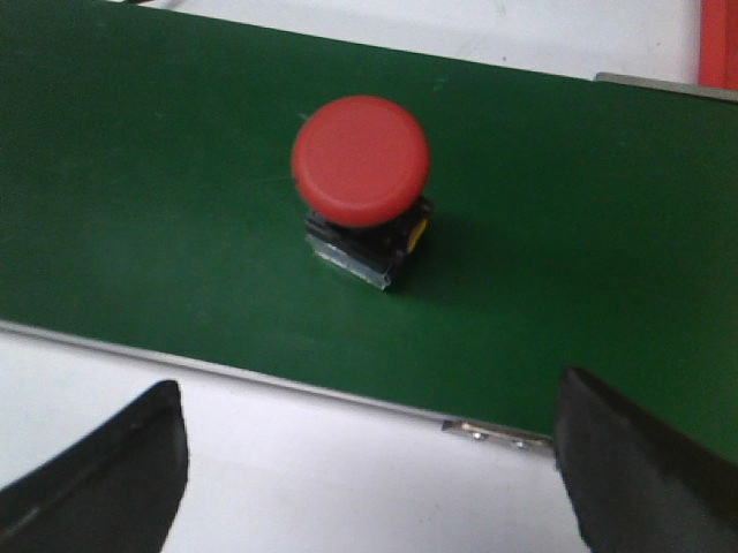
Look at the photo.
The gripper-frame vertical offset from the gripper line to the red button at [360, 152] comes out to 4.4 cm up.
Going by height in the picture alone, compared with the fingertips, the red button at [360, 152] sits higher.
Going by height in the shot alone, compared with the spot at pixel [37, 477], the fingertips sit higher.
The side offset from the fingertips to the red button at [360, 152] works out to 0.5 cm to the left.
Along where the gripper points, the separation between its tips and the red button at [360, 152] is 5.9 cm.
